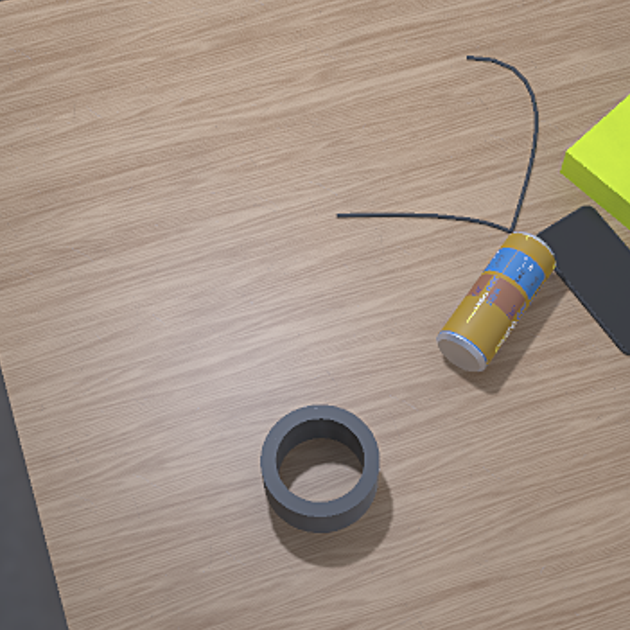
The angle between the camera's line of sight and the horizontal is 64°.
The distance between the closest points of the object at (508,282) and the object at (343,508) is 109 mm.
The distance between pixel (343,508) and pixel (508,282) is 261 mm.
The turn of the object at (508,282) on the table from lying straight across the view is 55°.
